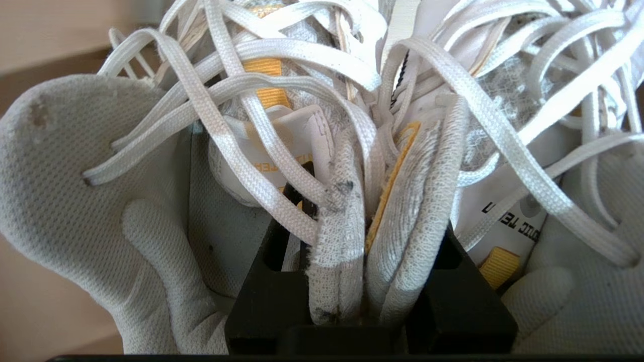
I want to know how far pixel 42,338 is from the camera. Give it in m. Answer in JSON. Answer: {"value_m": 0.398}
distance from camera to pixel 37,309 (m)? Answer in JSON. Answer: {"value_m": 0.387}
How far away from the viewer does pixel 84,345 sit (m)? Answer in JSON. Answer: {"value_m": 0.401}
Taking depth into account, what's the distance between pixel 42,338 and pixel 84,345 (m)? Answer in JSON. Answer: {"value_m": 0.052}
